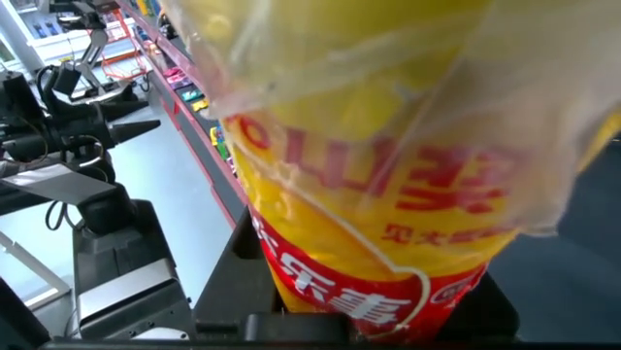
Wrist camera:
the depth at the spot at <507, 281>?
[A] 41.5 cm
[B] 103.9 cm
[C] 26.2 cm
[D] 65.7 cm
C
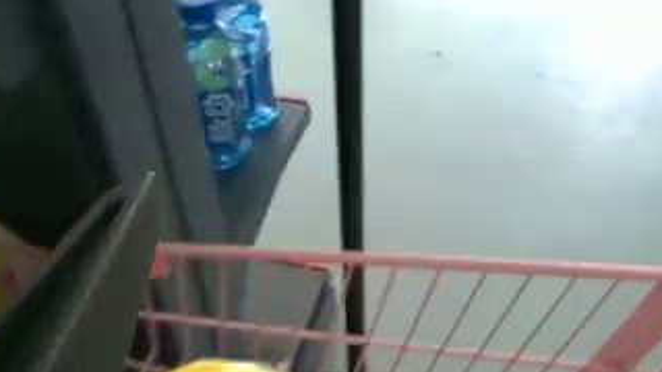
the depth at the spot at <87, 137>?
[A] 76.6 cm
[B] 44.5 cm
B
